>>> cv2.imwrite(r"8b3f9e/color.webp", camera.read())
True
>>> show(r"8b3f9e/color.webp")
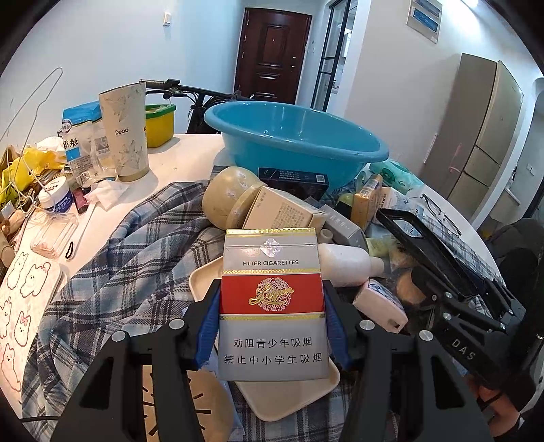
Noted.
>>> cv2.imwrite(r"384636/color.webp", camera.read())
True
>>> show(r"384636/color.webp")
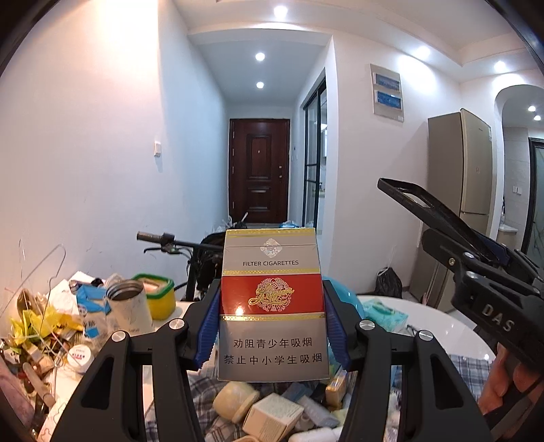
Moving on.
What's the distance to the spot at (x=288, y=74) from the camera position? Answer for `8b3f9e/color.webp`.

Approximately 3041 mm

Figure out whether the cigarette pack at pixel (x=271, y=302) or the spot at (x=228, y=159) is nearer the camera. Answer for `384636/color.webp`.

The cigarette pack at pixel (x=271, y=302)

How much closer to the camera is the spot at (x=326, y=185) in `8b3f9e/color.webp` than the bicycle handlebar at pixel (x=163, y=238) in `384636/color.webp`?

437 mm

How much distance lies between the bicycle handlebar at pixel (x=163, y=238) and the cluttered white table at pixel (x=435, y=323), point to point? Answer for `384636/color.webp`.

Approximately 948 mm

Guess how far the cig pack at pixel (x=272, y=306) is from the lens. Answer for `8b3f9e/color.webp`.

Approximately 99 mm

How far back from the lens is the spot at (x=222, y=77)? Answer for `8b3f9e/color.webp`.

Approximately 2271 mm

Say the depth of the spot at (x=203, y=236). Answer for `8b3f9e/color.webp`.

Approximately 221 mm

